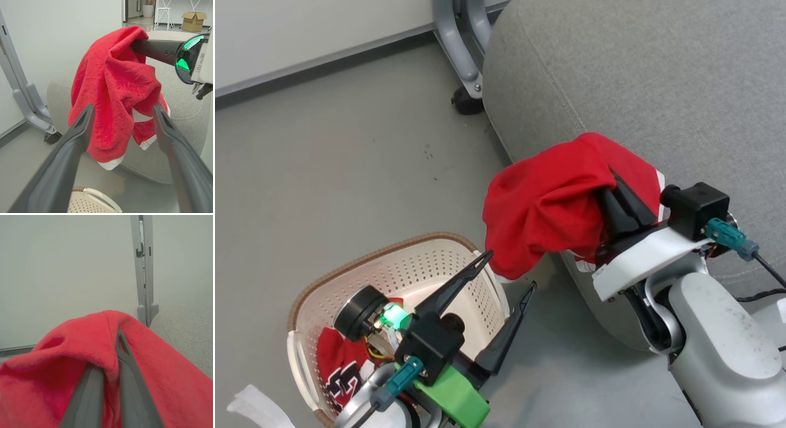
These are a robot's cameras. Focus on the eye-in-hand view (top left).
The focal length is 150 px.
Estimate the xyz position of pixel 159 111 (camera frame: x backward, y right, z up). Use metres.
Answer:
(-0.097, 0.037, -0.003)

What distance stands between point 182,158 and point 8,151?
2.717 ft

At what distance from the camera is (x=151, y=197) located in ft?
1.628

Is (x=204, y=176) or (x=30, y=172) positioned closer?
(x=204, y=176)

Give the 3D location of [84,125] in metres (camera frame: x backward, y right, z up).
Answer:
(-0.083, -0.012, -0.011)

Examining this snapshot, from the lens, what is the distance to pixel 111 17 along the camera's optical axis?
3.674ft

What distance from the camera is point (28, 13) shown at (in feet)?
2.094

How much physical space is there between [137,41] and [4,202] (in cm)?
67.8

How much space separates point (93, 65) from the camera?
146 millimetres

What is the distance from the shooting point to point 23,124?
853 millimetres

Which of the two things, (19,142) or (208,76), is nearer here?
(208,76)

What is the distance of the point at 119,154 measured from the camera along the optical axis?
148 millimetres

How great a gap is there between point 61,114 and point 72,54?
0.517m

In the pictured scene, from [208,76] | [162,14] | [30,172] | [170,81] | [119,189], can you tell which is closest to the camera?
[208,76]

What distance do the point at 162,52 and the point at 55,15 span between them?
787 mm

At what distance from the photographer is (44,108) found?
814mm

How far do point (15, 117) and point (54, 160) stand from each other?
78.5 centimetres

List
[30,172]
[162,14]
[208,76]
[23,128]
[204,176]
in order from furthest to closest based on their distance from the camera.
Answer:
[162,14] > [23,128] > [30,172] > [208,76] > [204,176]

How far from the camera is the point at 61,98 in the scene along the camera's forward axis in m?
0.503

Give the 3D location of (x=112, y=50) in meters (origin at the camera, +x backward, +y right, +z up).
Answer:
(-0.137, 0.006, 0.054)

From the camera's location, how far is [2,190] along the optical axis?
0.562 metres

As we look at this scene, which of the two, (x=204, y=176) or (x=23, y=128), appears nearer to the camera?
(x=204, y=176)

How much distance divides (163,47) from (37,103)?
0.768 m
